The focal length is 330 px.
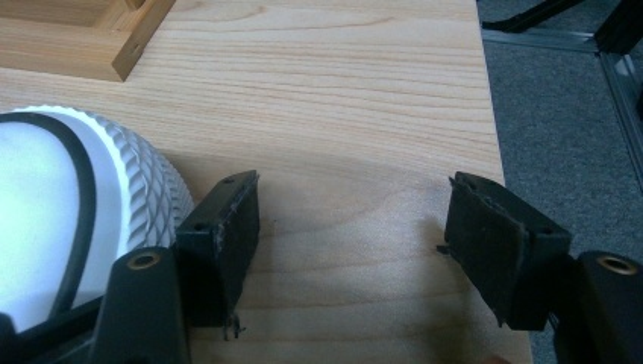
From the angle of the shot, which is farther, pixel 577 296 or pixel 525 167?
pixel 525 167

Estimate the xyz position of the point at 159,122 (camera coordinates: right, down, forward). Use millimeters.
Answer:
(-64, -24, 131)

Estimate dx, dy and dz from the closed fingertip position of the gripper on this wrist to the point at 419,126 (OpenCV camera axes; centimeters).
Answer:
(3.0, -3.0, 1.7)

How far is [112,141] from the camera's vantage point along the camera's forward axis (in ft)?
0.24

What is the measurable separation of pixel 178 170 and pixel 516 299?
11.0cm

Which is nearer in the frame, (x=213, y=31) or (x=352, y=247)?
(x=352, y=247)

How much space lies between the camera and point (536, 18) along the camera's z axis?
1.03 metres

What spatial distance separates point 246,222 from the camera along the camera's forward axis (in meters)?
0.08

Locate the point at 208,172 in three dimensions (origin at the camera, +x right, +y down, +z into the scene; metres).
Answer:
(-0.041, -0.004, 0.120)

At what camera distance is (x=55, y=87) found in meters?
0.14

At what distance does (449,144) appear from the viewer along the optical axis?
0.12 m

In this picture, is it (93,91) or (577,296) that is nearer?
(577,296)

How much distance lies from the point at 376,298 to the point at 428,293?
0.02m

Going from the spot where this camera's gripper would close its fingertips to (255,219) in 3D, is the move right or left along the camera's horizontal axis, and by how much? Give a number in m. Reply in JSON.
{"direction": "left", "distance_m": 0.027}

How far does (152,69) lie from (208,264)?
11.9 centimetres

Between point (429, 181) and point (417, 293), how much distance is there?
0.04 meters

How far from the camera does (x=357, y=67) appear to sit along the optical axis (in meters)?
0.15

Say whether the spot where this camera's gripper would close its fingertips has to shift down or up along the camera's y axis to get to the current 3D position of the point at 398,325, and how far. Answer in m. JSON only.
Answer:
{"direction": "down", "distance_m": 0.033}

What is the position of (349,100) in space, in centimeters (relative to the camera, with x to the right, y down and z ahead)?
(1.2, -3.4, 13.6)

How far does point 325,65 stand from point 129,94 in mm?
85

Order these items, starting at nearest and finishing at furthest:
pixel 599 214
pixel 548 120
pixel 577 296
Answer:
pixel 577 296 → pixel 599 214 → pixel 548 120

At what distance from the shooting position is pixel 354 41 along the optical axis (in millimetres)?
155

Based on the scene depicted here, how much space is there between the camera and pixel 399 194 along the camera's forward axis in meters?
0.12

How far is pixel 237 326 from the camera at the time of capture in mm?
90

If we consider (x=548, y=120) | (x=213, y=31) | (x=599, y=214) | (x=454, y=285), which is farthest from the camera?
(x=548, y=120)

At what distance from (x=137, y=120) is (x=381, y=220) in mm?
104

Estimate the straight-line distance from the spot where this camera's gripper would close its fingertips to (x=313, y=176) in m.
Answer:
0.02
